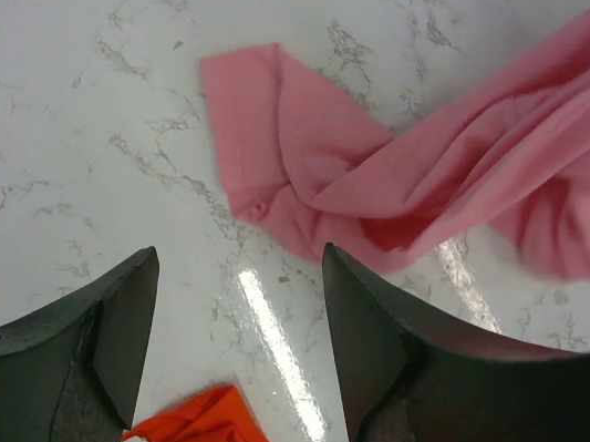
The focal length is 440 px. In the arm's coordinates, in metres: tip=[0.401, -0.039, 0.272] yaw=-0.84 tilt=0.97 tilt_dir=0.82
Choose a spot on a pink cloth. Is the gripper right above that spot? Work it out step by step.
Pink cloth: pixel (317, 173)
Spot straight below the gripper: (279, 247)
Gap right in the picture ≈ 0.035 m
Gap up in the picture ≈ 0.066 m
Picture right, in the arm's axes = (cos(yaw), sin(yaw)) = (cos(-0.84), sin(-0.84)) = (0.667, -0.745)
Picture up, in the arm's axes = (-sin(yaw), cos(yaw)) = (0.745, 0.667)
Move = gap right * picture right + gap up * picture up = 0.035 * (0.667, -0.745) + 0.066 * (0.745, 0.667) = (0.073, 0.018) m
New position = tip + move = (0.401, -0.039) + (0.073, 0.018) = (0.474, -0.021) m
Length of the move = sqrt(0.073^2 + 0.018^2) = 0.075 m
Lined up (within 0.02 m)? 0.075 >= 0.02, so no
